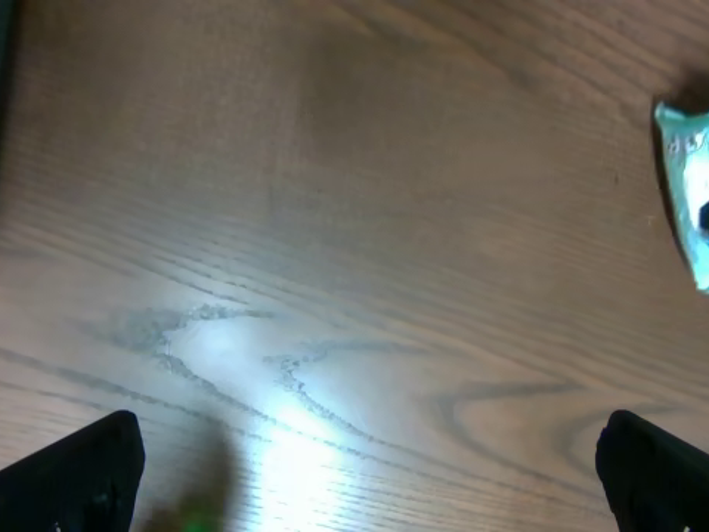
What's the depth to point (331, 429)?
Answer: 0.329 m.
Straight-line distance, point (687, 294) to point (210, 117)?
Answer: 0.347 m.
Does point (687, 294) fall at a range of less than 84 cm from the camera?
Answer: Yes.
